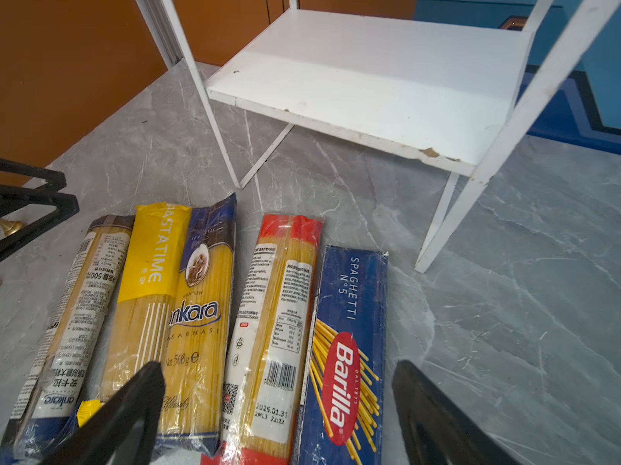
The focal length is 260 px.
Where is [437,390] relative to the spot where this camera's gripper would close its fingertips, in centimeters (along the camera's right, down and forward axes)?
(4.8, -0.4, -1.2)

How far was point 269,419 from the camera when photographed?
23.8 centimetres

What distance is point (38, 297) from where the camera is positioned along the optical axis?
1.118ft

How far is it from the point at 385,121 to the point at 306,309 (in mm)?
191

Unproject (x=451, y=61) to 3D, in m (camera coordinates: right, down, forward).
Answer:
(0.136, -0.157, 0.269)

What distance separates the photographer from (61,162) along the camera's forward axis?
483 millimetres

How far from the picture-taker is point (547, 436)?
257mm

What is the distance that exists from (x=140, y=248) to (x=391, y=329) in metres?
0.33

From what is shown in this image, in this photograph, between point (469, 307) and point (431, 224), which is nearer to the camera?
point (469, 307)

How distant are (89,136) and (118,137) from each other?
0.261 feet

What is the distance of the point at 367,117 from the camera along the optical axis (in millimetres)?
234

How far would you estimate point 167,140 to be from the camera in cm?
49.5

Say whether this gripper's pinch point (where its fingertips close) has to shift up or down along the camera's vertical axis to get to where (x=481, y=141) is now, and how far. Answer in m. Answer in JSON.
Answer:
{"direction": "up", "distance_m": 0.113}

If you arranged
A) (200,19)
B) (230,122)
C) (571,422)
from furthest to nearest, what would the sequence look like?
(200,19) > (230,122) > (571,422)

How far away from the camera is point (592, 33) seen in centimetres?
12.5

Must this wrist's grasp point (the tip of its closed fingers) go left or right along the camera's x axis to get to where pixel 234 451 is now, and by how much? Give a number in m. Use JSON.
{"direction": "left", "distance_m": 0.055}

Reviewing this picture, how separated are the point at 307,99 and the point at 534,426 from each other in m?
0.35

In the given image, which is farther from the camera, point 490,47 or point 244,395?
point 490,47

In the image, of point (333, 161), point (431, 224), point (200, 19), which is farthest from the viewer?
point (200, 19)

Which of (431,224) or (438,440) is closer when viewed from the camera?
(438,440)

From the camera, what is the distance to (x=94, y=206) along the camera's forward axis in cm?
42.0

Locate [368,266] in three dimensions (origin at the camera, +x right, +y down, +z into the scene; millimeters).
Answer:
(62, 35, 304)

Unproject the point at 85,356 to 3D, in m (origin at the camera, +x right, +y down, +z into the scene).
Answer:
(-0.263, 0.136, 0.282)

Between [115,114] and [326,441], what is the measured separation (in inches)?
27.95

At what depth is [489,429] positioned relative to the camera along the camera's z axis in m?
0.26

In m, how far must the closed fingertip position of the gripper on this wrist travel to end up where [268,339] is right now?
0.19

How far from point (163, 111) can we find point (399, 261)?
22.27 inches
